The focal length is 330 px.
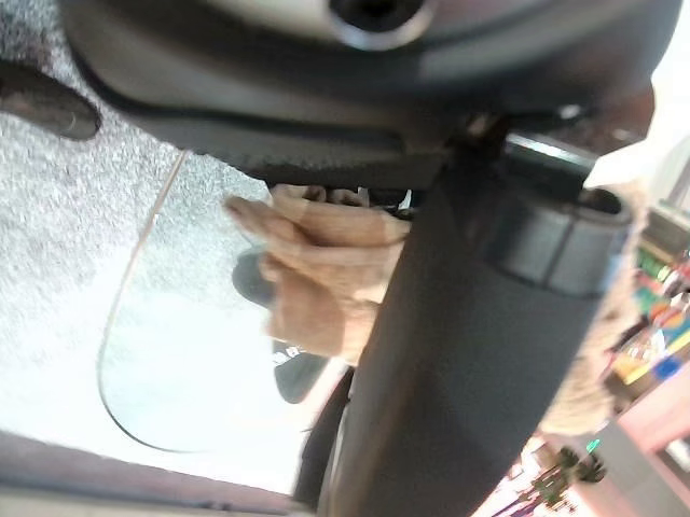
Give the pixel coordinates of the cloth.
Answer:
(325, 270)

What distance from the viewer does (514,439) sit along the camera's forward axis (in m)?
0.07

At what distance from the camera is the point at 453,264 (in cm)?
5.6

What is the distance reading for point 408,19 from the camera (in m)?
0.04

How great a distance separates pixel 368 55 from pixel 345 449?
3.68 inches

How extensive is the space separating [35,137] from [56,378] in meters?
0.47

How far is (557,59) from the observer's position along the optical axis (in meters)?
0.04

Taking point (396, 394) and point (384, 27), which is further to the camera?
point (396, 394)

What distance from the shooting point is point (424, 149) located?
62 mm

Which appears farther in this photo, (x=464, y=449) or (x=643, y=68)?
(x=464, y=449)

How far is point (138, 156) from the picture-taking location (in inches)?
21.33

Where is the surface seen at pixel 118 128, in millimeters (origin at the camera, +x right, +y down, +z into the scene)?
(-383, -223, 512)

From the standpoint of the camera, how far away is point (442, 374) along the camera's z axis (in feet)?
0.20

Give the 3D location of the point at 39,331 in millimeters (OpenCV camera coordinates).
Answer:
(-599, 111, 601)

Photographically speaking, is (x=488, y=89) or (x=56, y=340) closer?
(x=488, y=89)

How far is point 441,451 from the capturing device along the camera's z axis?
7.2 cm

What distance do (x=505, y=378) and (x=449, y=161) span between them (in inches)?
1.62

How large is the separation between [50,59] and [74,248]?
28.7 centimetres
